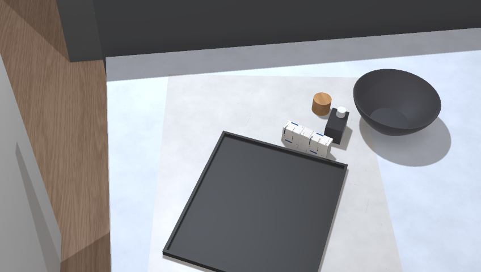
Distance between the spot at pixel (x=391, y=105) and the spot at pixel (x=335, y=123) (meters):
0.17
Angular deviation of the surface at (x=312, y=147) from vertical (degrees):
0
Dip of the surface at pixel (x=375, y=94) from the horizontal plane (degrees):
51
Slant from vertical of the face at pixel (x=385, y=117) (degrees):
90
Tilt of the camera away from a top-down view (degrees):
43
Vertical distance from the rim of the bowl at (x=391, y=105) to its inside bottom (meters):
0.07
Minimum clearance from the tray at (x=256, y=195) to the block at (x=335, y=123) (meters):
0.06
